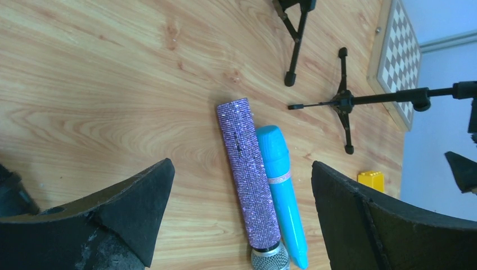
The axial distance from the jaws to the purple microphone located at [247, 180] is 6 centimeters.
